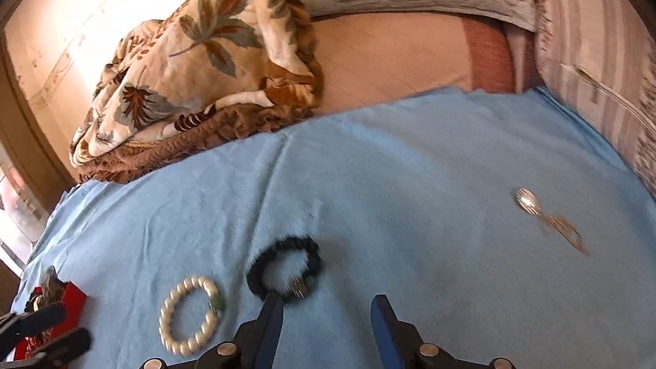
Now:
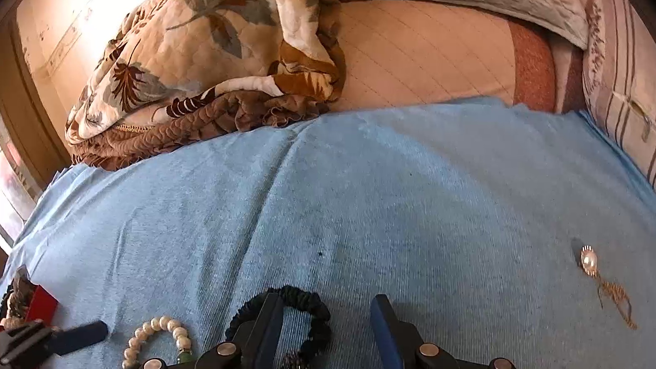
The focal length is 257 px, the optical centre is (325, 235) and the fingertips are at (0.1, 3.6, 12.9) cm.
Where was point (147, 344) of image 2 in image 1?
[180, 305]
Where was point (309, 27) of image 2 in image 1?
[290, 48]
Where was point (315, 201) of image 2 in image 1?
[307, 183]
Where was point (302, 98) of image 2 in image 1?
[289, 107]
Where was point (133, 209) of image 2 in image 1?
[155, 208]
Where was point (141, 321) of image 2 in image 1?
[174, 285]
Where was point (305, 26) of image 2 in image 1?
[286, 47]
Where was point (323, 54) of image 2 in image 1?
[303, 69]
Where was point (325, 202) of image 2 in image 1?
[315, 183]
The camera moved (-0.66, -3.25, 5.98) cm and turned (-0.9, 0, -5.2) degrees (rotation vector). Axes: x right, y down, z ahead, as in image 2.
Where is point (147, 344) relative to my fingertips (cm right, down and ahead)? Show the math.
Same point in image 1: (180, 305)
Lens distortion: too large to triangulate
Depth by eye ≈ 13.5 cm
Right of the camera ≈ -12.5 cm
Down from the camera ≈ 7.6 cm
Offset = (right, down, depth) - fingertips = (-12.5, 7.6, 13.5) - (0.1, 3.6, 12.9) = (-12.6, 4.0, 0.6) cm
Between the fingers? no
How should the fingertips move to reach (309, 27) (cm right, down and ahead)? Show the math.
Same point in image 1: (290, 48)
Lens distortion: too large to triangulate
Depth by eye ≈ 20.1 cm
Right of the camera ≈ -1.6 cm
Down from the camera ≈ -21.5 cm
Offset = (right, down, depth) - fingertips = (-1.6, -21.5, 20.1) - (0.1, 3.6, 12.9) = (-1.7, -25.1, 7.2) cm
Between the fingers? no
